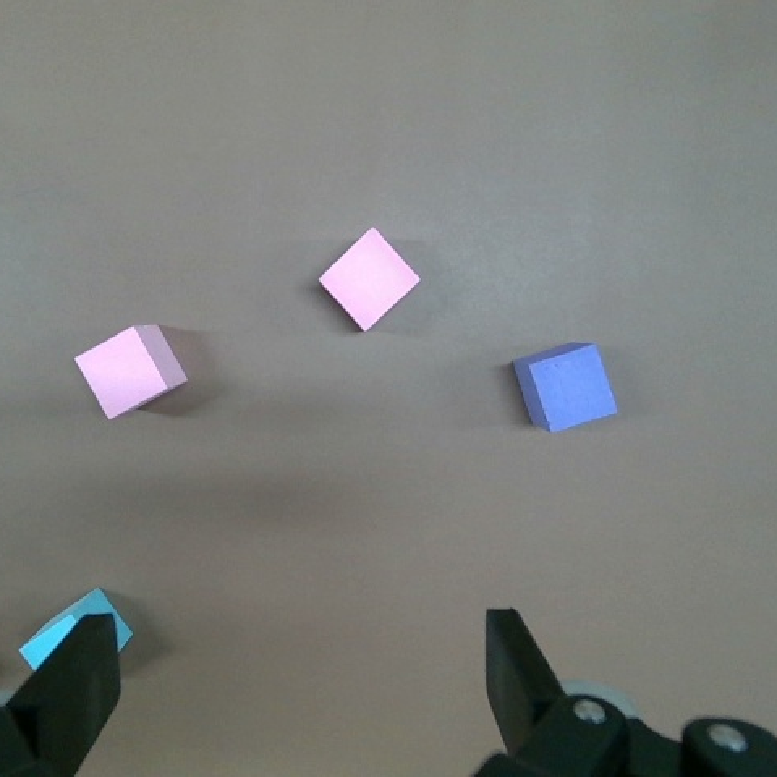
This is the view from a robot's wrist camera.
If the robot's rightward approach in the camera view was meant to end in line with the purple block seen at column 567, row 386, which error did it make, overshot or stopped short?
stopped short

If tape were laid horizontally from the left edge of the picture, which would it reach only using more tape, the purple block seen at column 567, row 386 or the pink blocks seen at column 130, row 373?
the purple block

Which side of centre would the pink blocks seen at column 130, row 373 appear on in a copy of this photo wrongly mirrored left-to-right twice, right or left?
left

